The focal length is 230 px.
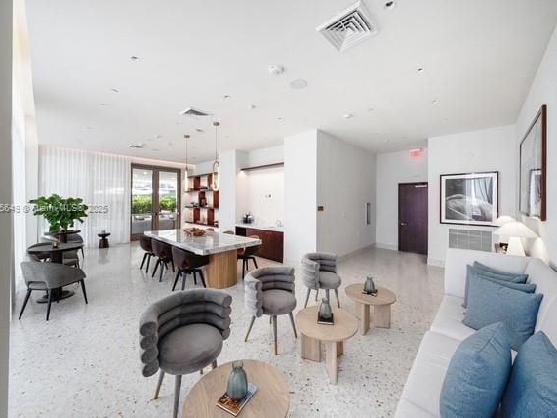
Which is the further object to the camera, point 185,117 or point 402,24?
point 185,117

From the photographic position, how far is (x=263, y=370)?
1.49 metres

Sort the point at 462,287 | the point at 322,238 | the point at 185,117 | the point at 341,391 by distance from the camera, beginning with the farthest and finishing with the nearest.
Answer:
the point at 322,238
the point at 185,117
the point at 462,287
the point at 341,391

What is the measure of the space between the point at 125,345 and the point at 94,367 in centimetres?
35

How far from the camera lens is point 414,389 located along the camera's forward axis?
1.35m

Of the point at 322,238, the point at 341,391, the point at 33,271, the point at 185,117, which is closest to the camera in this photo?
the point at 341,391

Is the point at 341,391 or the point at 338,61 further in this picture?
the point at 338,61

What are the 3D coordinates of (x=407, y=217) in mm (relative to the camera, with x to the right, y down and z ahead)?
(3946, 247, 6991)

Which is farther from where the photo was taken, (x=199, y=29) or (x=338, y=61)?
(x=338, y=61)

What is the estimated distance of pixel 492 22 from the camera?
79.9 inches

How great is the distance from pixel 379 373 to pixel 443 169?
511cm

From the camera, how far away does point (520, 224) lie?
292 cm

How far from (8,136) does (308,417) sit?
2649 mm

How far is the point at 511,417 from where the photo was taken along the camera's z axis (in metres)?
0.96

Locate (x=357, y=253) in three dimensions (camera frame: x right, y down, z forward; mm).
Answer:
(2305, 1281, 6675)

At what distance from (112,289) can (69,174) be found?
18.1 feet

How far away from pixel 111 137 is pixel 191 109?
128 inches

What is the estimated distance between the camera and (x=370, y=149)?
7.01 meters

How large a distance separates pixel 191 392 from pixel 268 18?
110 inches

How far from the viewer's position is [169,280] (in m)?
4.58

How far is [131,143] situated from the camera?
6.49 metres

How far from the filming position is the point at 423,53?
2.44m

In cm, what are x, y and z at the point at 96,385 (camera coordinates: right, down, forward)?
(-155, 150, 202)
